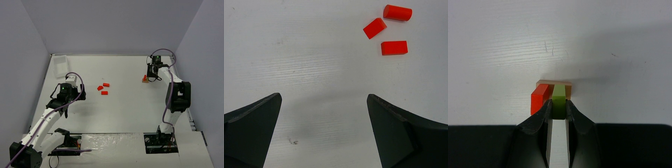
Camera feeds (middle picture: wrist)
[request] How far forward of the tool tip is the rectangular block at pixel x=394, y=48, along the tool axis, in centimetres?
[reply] Roughly 15.2 centimetres
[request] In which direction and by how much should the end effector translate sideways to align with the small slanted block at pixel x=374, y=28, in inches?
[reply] Right by 3.6 inches
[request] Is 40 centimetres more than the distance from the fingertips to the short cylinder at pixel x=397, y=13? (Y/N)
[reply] Y
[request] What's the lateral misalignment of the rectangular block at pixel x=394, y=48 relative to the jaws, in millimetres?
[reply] Right by 133 millimetres
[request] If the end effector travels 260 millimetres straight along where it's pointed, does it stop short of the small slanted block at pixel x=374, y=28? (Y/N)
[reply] N
